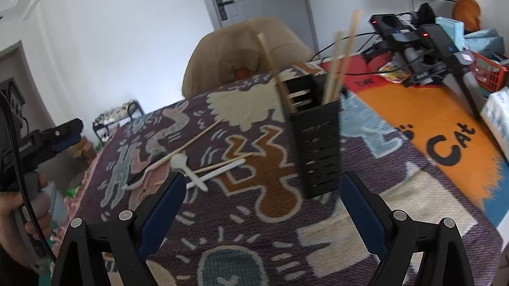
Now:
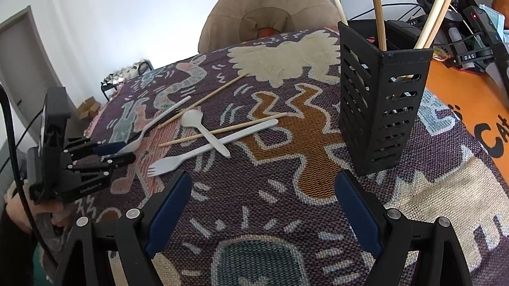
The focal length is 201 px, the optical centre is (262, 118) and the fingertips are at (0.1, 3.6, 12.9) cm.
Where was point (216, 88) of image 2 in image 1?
[197, 134]
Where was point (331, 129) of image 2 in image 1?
[287, 163]
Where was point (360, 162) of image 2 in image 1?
[305, 188]
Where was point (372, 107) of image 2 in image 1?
[297, 149]
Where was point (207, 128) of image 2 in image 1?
[191, 169]
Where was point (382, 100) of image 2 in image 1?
[303, 144]
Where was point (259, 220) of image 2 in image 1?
[230, 236]
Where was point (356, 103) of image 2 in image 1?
[294, 145]
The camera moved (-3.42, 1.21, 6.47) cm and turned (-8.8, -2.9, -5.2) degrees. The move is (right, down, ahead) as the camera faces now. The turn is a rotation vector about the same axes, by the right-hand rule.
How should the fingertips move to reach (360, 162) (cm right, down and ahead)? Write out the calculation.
Same point in image 1: (305, 188)
Lens distortion: too large to triangulate
Estimated depth ≈ 15.9 cm
Right of the camera ≈ 8.7 cm
Down from the camera ≈ 3.9 cm
From the fingertips = (right, down, depth) − fingertips = (8.7, 3.9, 15.9) − (0.1, 3.6, 12.9) = (8.6, 0.3, 3.0) cm
Would the fingertips close on that exact spot? no
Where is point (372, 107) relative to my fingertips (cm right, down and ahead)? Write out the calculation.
Same point in image 1: (297, 149)
Lens distortion: too large to triangulate
Estimated depth ≈ 12.0 cm
Right of the camera ≈ 7.4 cm
Down from the camera ≈ -0.7 cm
From the fingertips = (right, down, depth) − fingertips = (7.4, -0.7, 12.0) − (0.1, 3.6, 12.9) = (7.3, -4.3, -0.9) cm
Would the fingertips close on that exact spot? no
